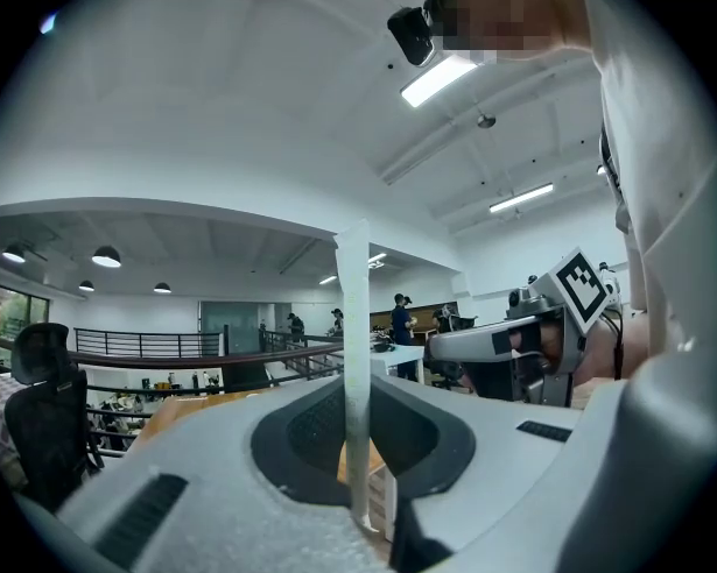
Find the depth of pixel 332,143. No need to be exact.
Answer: 7 feet
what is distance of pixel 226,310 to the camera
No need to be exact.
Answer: 19 feet
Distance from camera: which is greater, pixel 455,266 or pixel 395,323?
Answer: pixel 455,266
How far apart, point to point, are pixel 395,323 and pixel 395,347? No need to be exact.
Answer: 2 feet
